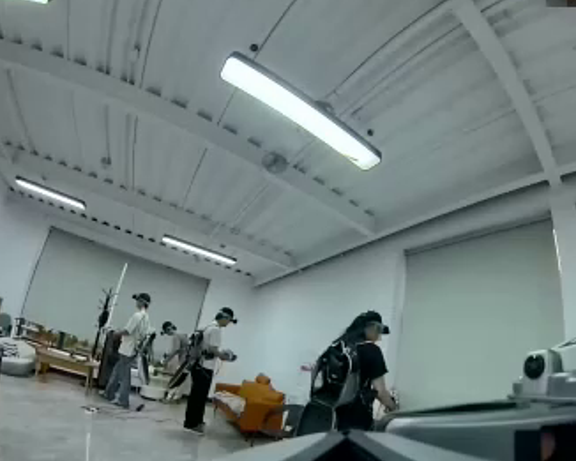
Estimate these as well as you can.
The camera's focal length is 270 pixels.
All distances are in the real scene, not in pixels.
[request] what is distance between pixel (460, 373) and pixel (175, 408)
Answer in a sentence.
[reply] The distance separating pixel (460, 373) and pixel (175, 408) is roughly 13.6 ft.
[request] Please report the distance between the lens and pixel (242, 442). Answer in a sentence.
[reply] The camera is separated from pixel (242, 442) by 8.6 ft.
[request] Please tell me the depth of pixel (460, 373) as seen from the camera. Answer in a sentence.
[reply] Pixel (460, 373) lies at roughly 5.6 ft from the camera.
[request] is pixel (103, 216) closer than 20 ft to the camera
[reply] Yep.
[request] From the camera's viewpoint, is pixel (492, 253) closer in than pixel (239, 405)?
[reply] Yep.
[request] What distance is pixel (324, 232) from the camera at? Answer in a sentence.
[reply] In camera coordinates, pixel (324, 232) has a depth of 12.1 ft.
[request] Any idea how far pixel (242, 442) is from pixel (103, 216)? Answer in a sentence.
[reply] The actual distance between pixel (242, 442) and pixel (103, 216) is close to 14.5 ft.
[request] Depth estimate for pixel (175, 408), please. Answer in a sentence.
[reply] As far as I can tell, pixel (175, 408) is 11.8 ft from the camera.
